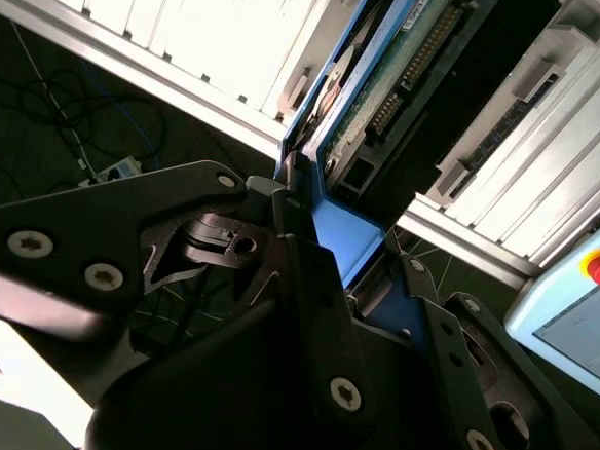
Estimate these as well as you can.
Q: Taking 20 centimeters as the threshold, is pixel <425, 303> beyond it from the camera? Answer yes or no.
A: no
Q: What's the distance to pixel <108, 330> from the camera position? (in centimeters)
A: 6.5 centimeters
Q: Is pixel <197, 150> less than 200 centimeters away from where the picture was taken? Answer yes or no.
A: yes
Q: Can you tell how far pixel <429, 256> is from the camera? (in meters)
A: 1.464 meters
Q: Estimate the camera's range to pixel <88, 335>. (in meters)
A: 0.065 meters
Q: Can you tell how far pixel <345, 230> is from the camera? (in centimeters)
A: 13.1 centimeters
